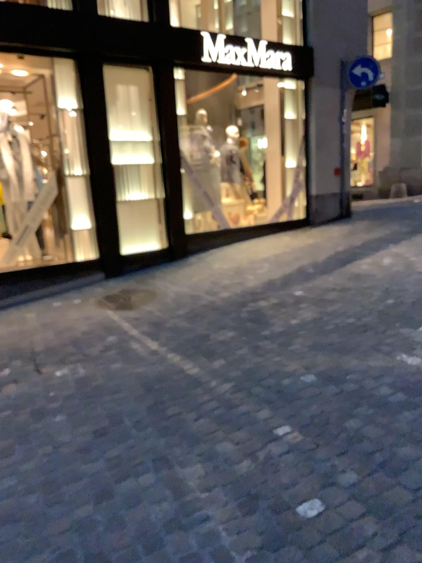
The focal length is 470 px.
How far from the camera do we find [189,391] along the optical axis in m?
2.94

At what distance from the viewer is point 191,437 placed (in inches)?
95.0

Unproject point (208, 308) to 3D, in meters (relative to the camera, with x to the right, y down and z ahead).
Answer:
(-0.01, 0.31, 4.58)

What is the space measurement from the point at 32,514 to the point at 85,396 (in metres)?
1.10

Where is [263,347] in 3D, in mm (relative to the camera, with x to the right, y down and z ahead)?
(388, 521, 3428)

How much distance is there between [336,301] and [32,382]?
8.41 feet

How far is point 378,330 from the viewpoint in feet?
11.1

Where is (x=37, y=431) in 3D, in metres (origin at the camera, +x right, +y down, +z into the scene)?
(-0.99, 0.89, 2.72)

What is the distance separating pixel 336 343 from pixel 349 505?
1.60m

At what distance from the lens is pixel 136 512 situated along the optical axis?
1931mm

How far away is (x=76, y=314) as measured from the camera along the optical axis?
4855 mm

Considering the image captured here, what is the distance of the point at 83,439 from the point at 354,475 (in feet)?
4.60

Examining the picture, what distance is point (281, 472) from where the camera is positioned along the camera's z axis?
204 cm

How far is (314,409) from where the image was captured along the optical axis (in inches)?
98.0

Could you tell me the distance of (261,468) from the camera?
208cm

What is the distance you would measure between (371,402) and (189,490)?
41.7 inches

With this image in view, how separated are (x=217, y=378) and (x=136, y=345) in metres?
1.06

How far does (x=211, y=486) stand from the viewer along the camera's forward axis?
6.63 ft
